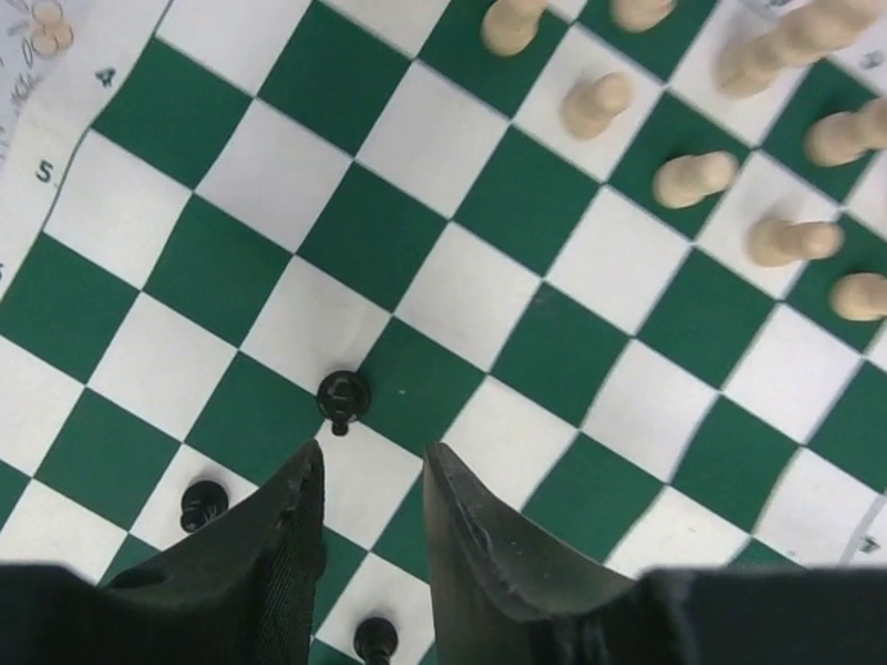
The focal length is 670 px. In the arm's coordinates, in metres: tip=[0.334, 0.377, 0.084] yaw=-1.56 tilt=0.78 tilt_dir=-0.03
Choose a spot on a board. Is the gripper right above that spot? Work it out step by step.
Board: pixel (302, 199)
Where the gripper would land: (370, 410)
Error right in the picture ~ -0.021 m
Error up in the picture ~ 0.069 m
Picture right, in the arm's axes = (cos(yaw), sin(yaw)) = (cos(-1.56), sin(-1.56)) = (0.011, -1.000)
Picture up, in the arm's axes = (-sin(yaw), cos(yaw)) = (1.000, 0.011)
Move = error right * picture right + error up * picture up = -0.021 * (0.011, -1.000) + 0.069 * (1.000, 0.011) = (0.069, 0.022) m
Goal = tip + move = (0.334, 0.377) + (0.069, 0.022) = (0.403, 0.399) m
Distance to move = sqrt(0.069**2 + 0.022**2) = 0.072 m
Lined up (within 0.02 m)? 0.072 >= 0.02, so no
